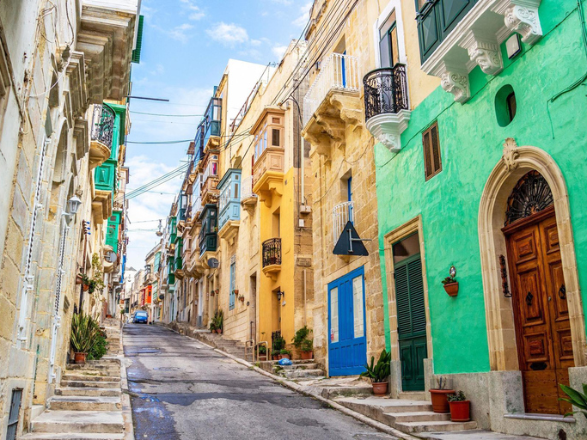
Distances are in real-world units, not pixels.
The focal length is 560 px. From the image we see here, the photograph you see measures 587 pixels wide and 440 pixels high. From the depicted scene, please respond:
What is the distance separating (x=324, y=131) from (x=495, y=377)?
9147mm

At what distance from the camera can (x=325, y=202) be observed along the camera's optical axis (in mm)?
15926

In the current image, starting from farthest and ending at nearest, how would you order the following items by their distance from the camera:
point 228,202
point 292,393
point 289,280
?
point 228,202, point 289,280, point 292,393

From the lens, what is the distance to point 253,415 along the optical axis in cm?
929

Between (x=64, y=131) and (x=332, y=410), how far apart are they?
6638 mm

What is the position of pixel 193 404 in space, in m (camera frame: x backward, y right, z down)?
(-10.18, -1.82, 3.36)

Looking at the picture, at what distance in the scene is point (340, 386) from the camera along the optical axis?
38.9ft

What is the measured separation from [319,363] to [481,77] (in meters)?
9.67

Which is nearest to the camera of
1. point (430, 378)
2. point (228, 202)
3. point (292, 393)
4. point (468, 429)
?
point (468, 429)

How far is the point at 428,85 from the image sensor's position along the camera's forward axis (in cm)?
1074

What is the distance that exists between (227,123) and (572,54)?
2768cm

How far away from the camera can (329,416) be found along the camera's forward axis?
962 centimetres

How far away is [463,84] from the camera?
9.21 m

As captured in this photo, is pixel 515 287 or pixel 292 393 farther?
pixel 292 393

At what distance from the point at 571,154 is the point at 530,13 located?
7.02 ft

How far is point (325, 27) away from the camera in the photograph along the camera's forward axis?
1697 cm

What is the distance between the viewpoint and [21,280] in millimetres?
5458

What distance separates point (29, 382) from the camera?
20.7 ft

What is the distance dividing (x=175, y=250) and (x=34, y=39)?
4805 centimetres

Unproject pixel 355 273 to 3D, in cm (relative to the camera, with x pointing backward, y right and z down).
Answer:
(-1341, 149, 129)

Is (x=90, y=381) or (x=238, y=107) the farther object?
(x=238, y=107)

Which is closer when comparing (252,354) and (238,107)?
(252,354)

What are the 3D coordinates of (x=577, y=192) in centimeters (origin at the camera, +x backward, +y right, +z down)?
(-673, 346, -33)
